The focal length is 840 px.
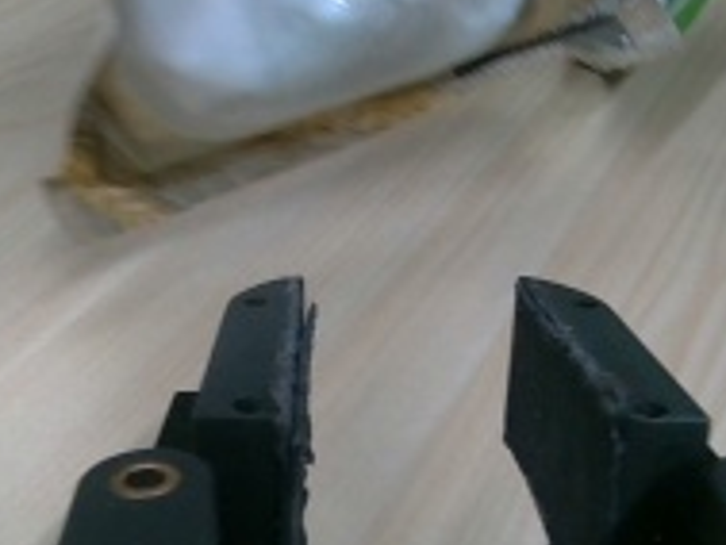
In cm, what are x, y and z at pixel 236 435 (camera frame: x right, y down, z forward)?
(-1.1, 1.5, 7.4)

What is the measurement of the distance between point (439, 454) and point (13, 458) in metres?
0.085

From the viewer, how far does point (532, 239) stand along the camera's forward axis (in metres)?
0.217

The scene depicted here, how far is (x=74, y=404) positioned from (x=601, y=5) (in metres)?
0.152

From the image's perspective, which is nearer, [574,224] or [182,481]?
[182,481]

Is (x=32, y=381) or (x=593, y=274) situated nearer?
(x=32, y=381)

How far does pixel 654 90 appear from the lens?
267mm

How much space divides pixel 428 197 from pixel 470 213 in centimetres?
1.2

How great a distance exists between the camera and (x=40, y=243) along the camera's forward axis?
19.4 cm

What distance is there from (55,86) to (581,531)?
199 mm

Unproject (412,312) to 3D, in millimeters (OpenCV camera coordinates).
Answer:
(11, 10, 196)

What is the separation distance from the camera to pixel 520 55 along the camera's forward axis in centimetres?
20.0

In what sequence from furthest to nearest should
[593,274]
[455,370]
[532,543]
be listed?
[593,274], [455,370], [532,543]

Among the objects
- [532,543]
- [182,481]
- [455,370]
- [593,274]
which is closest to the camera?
[182,481]

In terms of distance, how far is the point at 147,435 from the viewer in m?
0.166

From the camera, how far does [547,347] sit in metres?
0.093

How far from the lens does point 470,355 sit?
190 mm

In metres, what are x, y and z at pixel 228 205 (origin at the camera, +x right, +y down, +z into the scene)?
(-0.034, -0.017, 0.210)

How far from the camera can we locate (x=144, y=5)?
150mm

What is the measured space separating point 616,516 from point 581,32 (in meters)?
0.155

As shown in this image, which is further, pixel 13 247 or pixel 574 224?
pixel 574 224

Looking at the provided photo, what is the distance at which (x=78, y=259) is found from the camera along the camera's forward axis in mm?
193

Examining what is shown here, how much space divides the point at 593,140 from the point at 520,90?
2.8 centimetres
